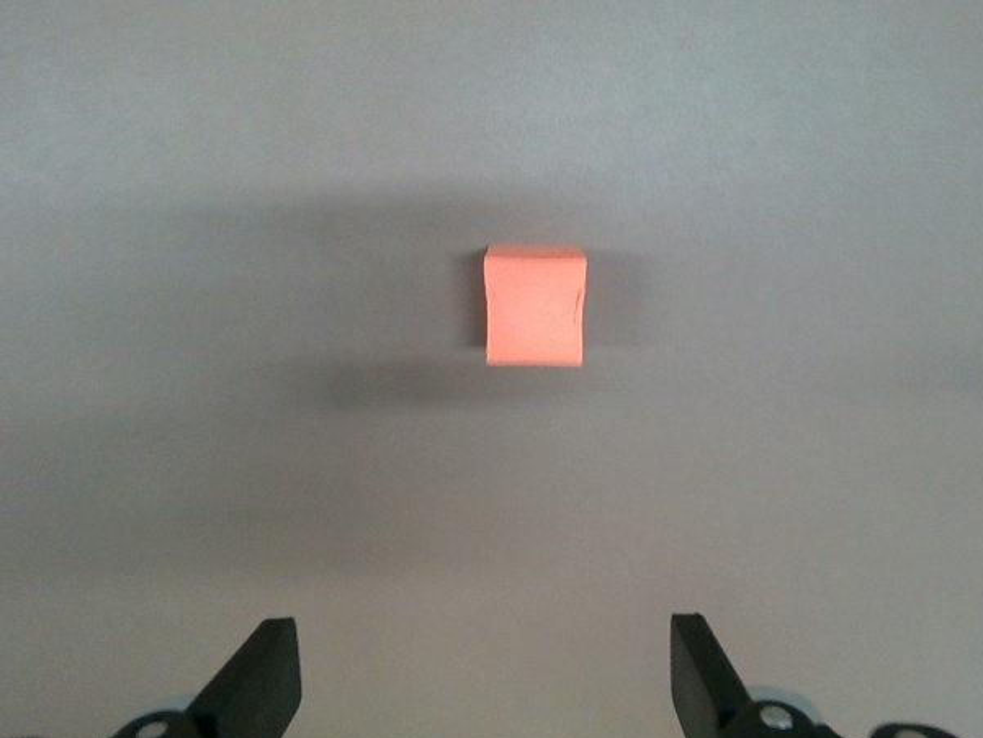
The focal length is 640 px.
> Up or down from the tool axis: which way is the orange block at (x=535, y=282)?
up
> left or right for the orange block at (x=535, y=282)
right
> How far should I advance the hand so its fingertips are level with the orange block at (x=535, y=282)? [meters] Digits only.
0.224
